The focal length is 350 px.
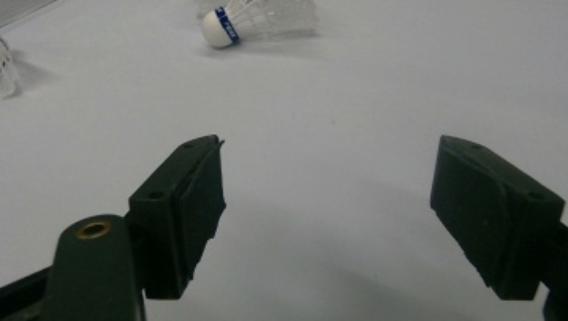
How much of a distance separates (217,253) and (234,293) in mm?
18

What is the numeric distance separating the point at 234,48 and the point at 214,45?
15mm

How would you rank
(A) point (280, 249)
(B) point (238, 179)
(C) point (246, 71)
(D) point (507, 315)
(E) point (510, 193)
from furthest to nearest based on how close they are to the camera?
(C) point (246, 71) → (B) point (238, 179) → (A) point (280, 249) → (D) point (507, 315) → (E) point (510, 193)

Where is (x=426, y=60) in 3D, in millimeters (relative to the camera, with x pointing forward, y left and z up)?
(211, -90, 63)

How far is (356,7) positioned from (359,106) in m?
0.130

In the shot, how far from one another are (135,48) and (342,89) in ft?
0.562

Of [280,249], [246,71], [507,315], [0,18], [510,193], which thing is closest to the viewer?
[510,193]

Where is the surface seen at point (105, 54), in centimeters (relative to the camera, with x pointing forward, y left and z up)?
(26.9, 13.8, 8.2)

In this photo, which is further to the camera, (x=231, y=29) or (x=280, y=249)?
(x=231, y=29)

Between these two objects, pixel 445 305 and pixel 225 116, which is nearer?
pixel 445 305

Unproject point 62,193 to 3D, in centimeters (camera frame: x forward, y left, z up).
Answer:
(17.3, 10.8, -1.6)

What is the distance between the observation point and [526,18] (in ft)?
0.764

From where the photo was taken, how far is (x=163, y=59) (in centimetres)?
25.3

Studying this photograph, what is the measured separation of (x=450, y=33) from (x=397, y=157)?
12.6 cm

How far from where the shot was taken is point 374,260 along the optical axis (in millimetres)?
128

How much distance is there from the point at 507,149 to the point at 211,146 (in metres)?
0.139

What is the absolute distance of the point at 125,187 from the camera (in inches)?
6.69

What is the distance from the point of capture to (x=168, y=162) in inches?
3.30

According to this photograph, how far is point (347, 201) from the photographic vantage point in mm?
148

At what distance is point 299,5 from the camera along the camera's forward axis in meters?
0.222

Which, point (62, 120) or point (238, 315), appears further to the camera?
point (62, 120)

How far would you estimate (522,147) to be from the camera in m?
0.155

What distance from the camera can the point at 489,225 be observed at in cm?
7.3
